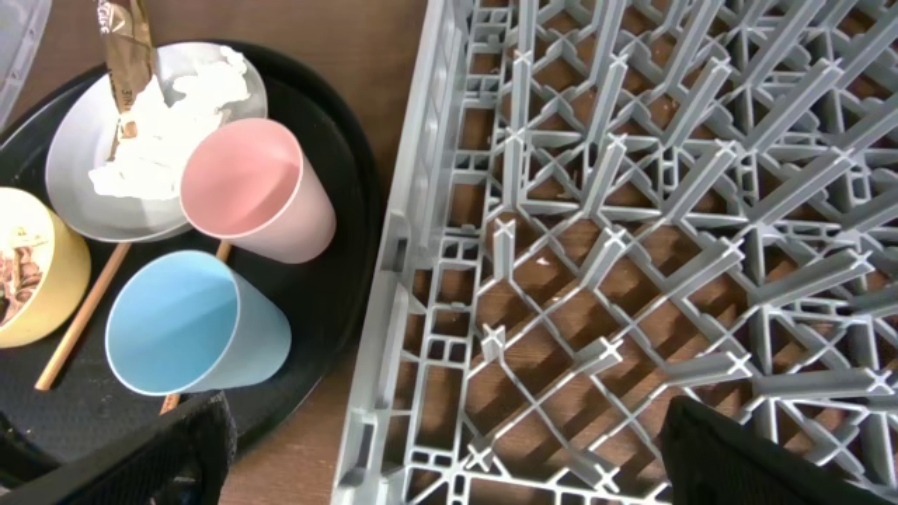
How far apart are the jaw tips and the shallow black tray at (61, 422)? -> 14.2 inches
